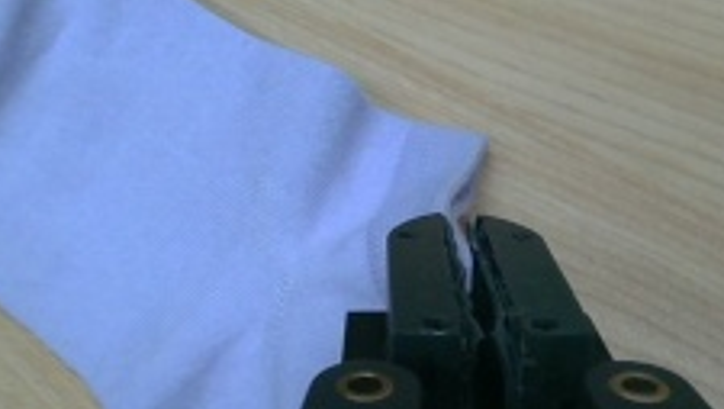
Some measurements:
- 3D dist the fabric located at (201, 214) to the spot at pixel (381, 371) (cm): 8
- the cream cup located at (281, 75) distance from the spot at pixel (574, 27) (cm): not in the image
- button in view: no
